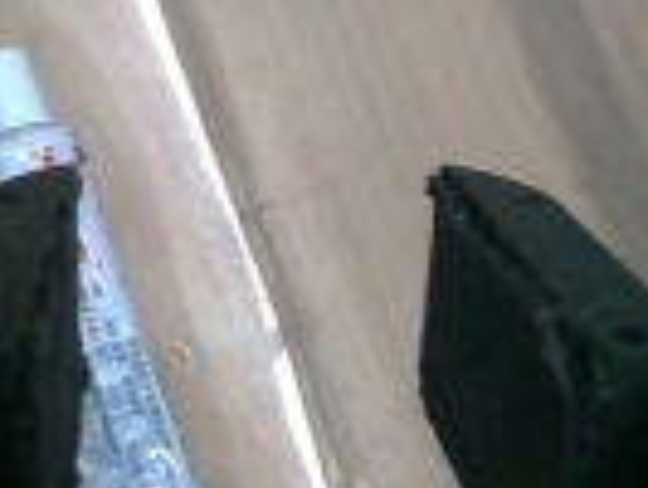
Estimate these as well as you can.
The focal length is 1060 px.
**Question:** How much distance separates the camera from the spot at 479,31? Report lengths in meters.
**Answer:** I'd say 0.232 m.

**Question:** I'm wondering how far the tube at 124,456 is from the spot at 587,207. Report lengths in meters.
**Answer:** approx 0.108 m

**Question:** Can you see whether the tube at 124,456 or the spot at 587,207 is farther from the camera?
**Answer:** The spot at 587,207 is further.

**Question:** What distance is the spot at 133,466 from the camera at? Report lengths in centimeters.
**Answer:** 19.3 cm or so.

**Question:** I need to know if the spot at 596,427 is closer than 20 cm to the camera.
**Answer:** yes

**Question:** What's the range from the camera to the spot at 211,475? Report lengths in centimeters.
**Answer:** I'd say 20.2 cm.

